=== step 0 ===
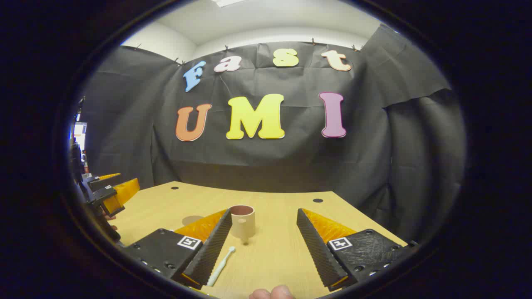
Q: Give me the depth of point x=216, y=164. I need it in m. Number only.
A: 0.793
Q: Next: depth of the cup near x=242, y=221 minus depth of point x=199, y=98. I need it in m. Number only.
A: -0.614
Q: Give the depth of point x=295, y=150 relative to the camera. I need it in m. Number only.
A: 0.725
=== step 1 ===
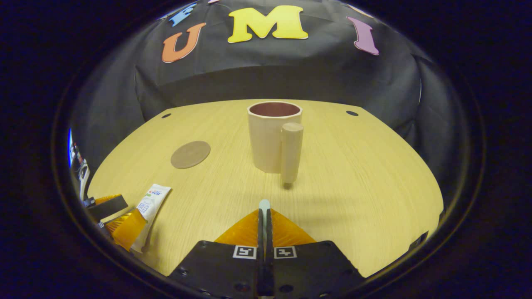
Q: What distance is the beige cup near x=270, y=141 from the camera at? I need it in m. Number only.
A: 0.163
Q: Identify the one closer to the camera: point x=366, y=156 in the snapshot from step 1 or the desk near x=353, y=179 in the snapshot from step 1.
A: desk near x=353, y=179 in the snapshot from step 1
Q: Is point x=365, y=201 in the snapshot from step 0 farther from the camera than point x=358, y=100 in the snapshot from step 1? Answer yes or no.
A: yes
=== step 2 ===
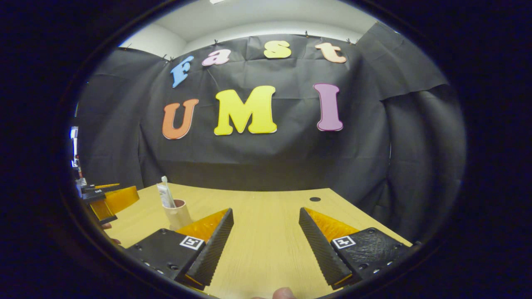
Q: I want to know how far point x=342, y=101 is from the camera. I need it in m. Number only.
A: 0.605
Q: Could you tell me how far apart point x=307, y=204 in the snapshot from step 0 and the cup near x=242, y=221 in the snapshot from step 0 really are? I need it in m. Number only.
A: 0.358
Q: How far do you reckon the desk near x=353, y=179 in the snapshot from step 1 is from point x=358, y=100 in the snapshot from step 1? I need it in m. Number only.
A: 0.556
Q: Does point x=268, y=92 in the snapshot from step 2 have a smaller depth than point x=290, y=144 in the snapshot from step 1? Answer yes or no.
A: no
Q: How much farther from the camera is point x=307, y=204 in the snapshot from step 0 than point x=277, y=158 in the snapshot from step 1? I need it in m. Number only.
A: 0.368
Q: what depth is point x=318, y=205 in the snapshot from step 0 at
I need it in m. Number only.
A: 0.530
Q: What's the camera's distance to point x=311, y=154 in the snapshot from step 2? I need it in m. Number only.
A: 0.663
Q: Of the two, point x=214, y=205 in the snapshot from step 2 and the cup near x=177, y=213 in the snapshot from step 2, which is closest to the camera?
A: cup near x=177, y=213 in the snapshot from step 2
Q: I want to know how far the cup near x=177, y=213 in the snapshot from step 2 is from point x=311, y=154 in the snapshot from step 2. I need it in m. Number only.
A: 0.635
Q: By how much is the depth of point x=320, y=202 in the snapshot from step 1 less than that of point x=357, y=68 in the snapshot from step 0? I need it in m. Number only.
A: 0.468
